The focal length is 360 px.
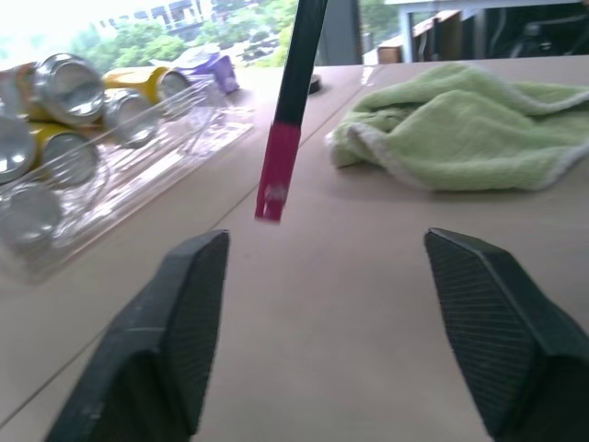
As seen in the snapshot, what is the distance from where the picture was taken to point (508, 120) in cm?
30.7

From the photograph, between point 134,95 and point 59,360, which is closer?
point 59,360

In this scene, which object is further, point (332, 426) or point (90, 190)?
point (90, 190)

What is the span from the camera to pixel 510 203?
25.5cm

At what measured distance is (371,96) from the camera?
36.3 centimetres

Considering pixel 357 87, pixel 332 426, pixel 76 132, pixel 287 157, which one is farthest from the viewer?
pixel 357 87

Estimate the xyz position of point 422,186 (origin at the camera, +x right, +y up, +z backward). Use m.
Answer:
(0.099, 0.028, -0.281)

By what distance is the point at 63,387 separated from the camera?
0.202 metres

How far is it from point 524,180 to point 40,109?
0.371 meters

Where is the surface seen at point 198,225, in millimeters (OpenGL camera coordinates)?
(-81, -2, -308)

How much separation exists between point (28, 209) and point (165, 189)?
122mm

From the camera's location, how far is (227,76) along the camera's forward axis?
552 mm

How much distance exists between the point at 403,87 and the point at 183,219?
0.240m

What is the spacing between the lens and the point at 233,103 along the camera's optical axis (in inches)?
20.90

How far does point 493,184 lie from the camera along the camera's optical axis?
0.863 ft

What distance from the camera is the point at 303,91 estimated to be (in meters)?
0.101

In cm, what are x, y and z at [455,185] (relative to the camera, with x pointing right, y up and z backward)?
(12.0, 2.8, -27.0)

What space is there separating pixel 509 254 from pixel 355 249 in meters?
0.174

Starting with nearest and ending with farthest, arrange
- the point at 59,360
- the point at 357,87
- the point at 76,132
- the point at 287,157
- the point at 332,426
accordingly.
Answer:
the point at 287,157, the point at 332,426, the point at 59,360, the point at 76,132, the point at 357,87

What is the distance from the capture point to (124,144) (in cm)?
33.3

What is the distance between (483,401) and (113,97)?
0.357 meters

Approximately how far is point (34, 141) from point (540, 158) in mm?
381

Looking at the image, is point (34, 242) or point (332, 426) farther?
point (34, 242)
